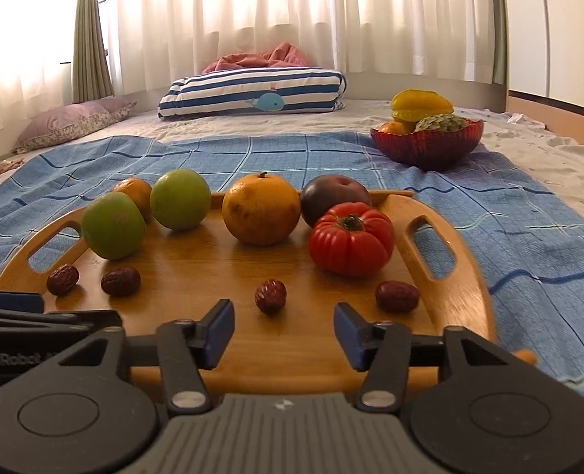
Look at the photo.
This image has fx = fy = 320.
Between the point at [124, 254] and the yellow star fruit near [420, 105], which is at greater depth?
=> the yellow star fruit near [420, 105]
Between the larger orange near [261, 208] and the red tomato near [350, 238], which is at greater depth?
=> the larger orange
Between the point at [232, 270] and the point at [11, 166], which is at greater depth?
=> the point at [11, 166]
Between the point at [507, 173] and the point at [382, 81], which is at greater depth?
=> the point at [382, 81]
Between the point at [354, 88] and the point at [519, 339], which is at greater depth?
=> the point at [354, 88]
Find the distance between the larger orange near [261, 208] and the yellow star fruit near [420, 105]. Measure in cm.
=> 43.2 cm
